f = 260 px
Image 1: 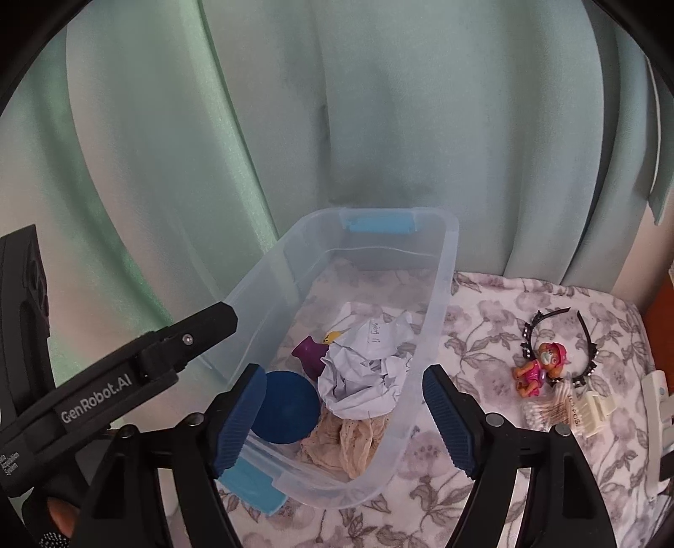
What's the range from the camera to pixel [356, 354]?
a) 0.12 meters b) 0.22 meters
b)
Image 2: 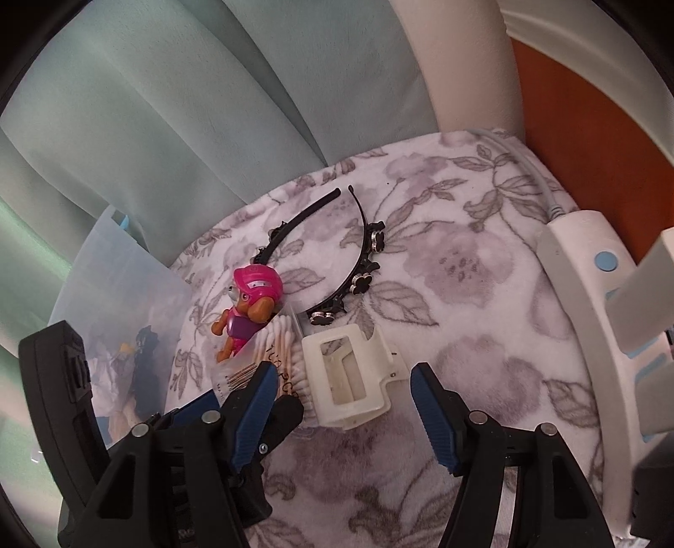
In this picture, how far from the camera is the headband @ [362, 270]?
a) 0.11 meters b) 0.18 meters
b)
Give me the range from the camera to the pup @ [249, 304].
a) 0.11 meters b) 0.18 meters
b)
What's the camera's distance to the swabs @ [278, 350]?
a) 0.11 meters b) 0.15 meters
b)
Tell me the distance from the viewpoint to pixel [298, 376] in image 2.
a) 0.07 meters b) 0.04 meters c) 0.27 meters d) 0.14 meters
d)
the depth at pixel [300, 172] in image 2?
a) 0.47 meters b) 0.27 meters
b)
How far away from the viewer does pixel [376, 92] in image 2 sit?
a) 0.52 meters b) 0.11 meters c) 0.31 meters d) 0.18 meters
d)
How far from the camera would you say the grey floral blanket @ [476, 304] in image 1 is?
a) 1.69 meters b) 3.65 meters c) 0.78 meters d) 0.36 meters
d)
